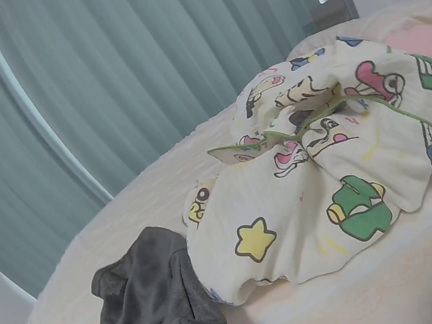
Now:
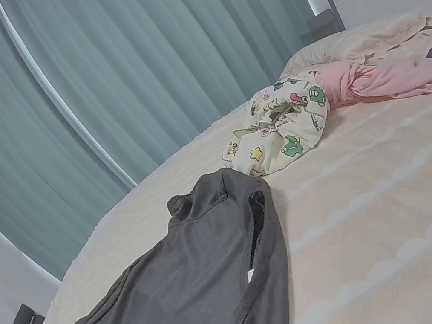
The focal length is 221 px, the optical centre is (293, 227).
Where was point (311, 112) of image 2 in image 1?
[421, 119]
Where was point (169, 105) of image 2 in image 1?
[148, 106]
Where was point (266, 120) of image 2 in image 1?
[282, 127]
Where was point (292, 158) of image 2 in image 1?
[364, 243]
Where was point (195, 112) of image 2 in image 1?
[179, 115]
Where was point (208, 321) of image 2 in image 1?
out of view
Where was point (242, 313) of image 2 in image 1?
out of view
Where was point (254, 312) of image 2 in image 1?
out of view
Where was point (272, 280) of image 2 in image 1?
out of view
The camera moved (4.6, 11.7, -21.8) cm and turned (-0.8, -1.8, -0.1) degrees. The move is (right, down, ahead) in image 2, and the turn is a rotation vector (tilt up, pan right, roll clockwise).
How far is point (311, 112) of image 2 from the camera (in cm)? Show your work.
Match in image 1: (421, 119)
Lens distortion: too large to triangulate
Depth by eye ≈ 32.1 cm
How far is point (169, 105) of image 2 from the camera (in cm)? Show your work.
Match in image 1: (148, 106)
Lens distortion: too large to triangulate
Depth by eye ≈ 126.7 cm
